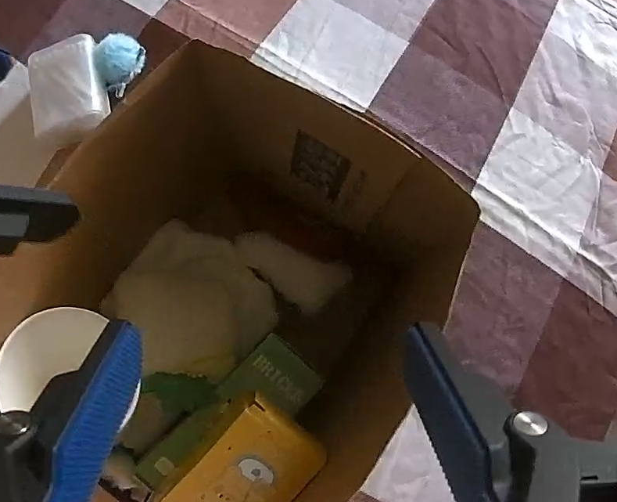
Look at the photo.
Q1. How far does the open cardboard box near [443, 189] lie from the point of view of this shot in cm? No need to be exact. Tell me briefly.
A1. About 18cm from the camera.

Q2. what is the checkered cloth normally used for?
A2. covering a table

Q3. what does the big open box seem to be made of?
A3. it looks like it's made of brown cardboard.

Q4. Estimate the distance that separates the blue pompom near [119, 57] and the yellow box near [237, 474]. Answer in cm. No need to be exact. Answer in a sentence.
A4. I'd say 30cm.

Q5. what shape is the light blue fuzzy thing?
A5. roughly round, like a ball

Q6. Give me the range from the camera to the white bowl near [41, 355]. Answer in cm. No need to be exact. Tell me briefly.
A6. Looks like 20cm.

